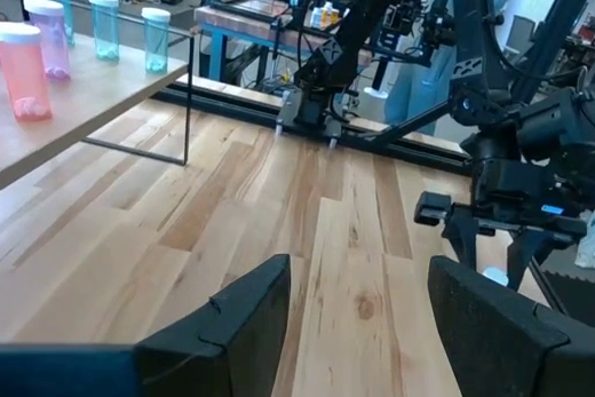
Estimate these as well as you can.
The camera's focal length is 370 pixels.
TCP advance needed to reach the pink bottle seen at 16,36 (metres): 0.17
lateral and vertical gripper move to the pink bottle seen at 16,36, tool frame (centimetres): 22 left, then 8 up
